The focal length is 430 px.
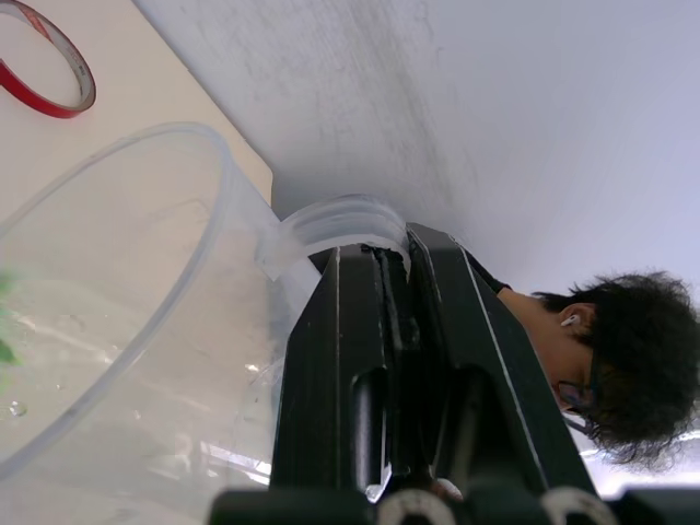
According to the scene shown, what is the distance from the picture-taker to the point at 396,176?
0.781m

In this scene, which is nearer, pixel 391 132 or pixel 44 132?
pixel 44 132

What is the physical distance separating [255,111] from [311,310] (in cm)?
64.4

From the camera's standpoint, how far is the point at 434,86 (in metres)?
0.649

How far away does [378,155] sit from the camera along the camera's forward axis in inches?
29.32

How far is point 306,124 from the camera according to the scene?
68.2 centimetres

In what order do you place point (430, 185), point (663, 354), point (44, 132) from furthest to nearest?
point (430, 185) > point (663, 354) > point (44, 132)

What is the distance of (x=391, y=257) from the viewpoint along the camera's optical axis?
7.9 cm

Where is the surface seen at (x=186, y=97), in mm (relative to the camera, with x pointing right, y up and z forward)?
(-235, 230, 616)

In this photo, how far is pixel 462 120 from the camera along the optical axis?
27.49 inches

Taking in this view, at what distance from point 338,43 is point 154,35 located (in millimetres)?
250

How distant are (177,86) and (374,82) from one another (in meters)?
0.283

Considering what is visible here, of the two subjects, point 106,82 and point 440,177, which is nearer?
point 106,82

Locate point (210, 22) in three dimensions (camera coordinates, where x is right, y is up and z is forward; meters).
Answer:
(-0.181, 0.305, 0.555)

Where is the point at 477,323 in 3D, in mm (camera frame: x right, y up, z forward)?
(19, -10, 63)

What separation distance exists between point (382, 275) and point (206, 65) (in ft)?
2.034

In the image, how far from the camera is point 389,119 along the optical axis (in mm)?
693

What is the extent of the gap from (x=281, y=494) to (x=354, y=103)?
66.7 cm

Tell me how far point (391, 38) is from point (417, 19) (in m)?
0.042

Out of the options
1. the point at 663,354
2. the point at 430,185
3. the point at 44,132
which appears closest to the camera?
the point at 44,132

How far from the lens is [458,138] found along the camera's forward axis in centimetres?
72.7

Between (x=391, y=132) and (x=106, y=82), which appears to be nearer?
(x=106, y=82)

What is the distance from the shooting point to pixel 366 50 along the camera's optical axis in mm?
604
